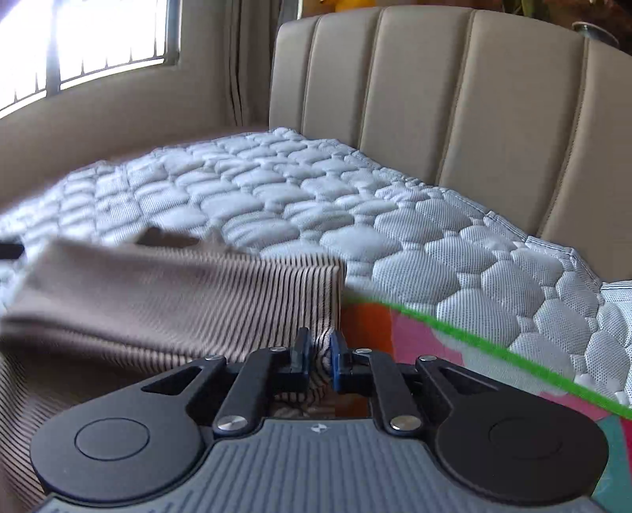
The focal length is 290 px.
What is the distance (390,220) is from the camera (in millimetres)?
327

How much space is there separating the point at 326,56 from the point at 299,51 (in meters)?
0.103

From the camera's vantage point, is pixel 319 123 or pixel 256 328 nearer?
pixel 256 328

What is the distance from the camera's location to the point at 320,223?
1.031ft

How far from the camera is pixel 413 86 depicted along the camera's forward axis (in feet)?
1.327

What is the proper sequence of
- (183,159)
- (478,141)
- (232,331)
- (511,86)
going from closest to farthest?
(232,331) < (511,86) < (478,141) < (183,159)

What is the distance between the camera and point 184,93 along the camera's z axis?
3.770 feet

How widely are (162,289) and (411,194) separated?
330mm

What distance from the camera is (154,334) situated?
0.134 metres

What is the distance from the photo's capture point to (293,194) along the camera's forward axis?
365 mm

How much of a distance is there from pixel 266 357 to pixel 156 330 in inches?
3.33

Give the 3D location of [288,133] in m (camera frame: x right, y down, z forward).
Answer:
(-0.070, -0.308, 0.632)

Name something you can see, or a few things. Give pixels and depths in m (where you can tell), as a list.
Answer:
- window (98, 43)
- padded beige headboard (454, 98): 0.362 m
- quilted white mattress (355, 205): 0.352 m

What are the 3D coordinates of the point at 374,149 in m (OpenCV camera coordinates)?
(0.103, -0.219, 0.515)

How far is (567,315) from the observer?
213mm

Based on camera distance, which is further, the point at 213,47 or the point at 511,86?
the point at 213,47

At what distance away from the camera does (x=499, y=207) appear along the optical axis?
1.213 ft

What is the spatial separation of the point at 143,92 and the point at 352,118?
45.18 inches
